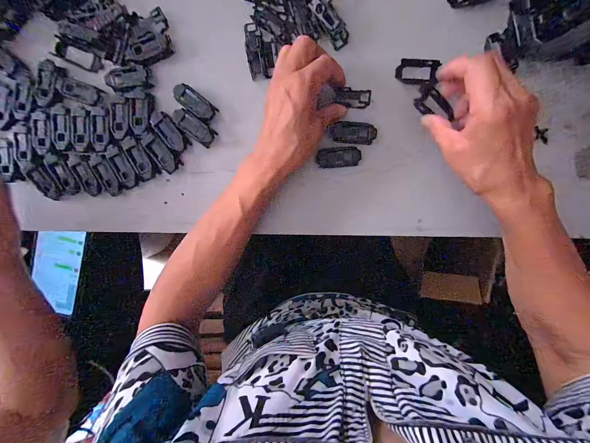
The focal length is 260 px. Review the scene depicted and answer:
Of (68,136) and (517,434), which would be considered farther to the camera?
(68,136)

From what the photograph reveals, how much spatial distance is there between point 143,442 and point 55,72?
37.3 centimetres

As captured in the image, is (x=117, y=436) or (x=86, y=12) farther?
(x=86, y=12)

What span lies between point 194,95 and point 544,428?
424mm

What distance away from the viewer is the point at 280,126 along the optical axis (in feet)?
0.804

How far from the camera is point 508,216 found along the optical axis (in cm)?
24.2

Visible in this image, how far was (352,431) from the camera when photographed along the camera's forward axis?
18.2 centimetres

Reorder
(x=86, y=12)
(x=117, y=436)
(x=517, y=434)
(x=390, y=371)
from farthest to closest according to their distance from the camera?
(x=86, y=12) > (x=390, y=371) > (x=117, y=436) > (x=517, y=434)

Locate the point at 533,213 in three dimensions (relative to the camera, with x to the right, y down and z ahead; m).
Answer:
(0.213, -0.007, 0.231)

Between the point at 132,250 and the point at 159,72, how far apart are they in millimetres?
365

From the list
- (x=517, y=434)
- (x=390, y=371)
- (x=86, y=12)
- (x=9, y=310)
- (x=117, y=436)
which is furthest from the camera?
(x=9, y=310)

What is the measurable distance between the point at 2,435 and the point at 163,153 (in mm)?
366

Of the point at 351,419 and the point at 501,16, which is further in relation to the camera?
the point at 501,16

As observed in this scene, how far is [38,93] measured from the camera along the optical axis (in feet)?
0.947

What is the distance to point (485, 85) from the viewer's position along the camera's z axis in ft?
0.661

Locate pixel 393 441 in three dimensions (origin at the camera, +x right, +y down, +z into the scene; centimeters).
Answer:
(6.8, 15.2, 17.9)

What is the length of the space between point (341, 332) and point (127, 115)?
0.330 metres

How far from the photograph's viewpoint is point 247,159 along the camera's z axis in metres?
0.265

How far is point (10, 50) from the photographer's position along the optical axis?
0.283 meters

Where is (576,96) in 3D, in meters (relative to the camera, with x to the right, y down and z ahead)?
(0.317, -0.140, 0.290)

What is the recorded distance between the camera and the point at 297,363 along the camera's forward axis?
0.218m

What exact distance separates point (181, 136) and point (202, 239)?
0.123 metres

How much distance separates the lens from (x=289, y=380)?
205mm
